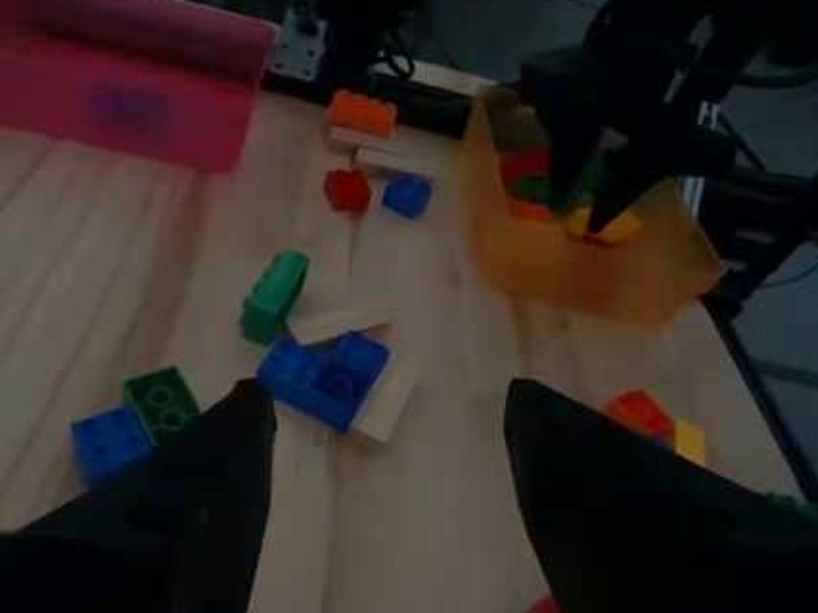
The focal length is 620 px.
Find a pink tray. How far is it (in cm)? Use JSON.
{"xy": [66, 87], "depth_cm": 48.0}
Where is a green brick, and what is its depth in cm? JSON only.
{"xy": [159, 399], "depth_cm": 34.4}
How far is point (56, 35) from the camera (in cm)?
62.3
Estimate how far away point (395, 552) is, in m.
0.33
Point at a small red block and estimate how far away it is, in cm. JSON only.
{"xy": [347, 188], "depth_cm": 53.2}
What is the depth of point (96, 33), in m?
0.62
